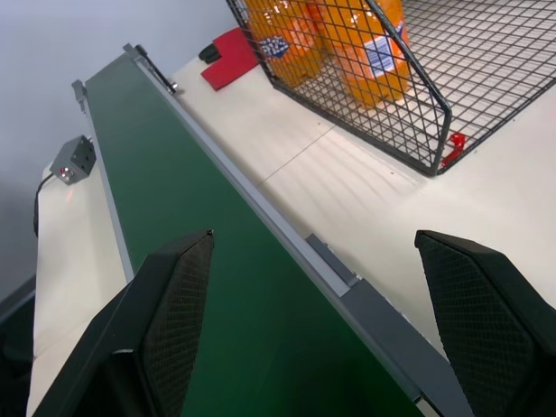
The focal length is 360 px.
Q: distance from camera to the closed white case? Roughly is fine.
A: I can't see the closed white case here.
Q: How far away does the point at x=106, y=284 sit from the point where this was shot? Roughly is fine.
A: The z-distance from the camera to the point at x=106, y=284 is 35cm.
